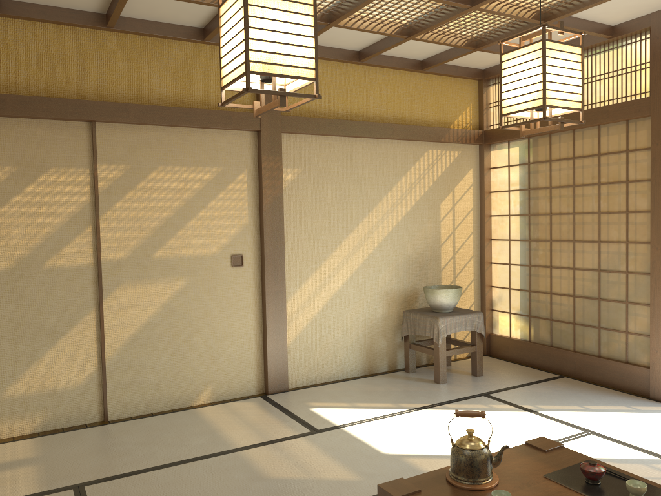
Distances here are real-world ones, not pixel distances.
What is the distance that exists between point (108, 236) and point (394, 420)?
2514mm

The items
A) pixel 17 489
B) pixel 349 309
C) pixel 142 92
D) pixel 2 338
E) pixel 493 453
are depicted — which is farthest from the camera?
pixel 349 309

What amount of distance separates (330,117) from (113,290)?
93.1 inches

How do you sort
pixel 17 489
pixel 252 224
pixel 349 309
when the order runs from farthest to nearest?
pixel 349 309 → pixel 252 224 → pixel 17 489

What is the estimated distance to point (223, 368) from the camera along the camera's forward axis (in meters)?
4.74

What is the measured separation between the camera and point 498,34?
15.4ft

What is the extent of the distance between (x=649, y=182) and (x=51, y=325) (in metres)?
4.69

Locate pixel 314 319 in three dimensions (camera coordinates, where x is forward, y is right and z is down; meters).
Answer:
(5.14, -0.15, 0.64)

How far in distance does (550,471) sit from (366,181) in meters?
3.33

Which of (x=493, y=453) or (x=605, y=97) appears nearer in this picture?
(x=493, y=453)

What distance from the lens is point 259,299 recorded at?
4877 mm

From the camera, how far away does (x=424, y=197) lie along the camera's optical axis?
18.7 ft

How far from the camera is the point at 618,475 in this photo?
2.43 m

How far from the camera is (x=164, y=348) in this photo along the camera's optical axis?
4.50 metres

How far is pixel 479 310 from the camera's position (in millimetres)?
6112

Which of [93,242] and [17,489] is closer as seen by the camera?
[17,489]

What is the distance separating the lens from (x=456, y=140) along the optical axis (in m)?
5.79

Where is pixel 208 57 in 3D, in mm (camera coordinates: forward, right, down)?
(4599, -978, -1532)

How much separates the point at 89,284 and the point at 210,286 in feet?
3.00

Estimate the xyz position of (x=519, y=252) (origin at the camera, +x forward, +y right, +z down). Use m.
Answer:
(5.74, 1.89, 0.04)

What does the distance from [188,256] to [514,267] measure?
10.6 ft

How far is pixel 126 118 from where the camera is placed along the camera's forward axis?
424 cm
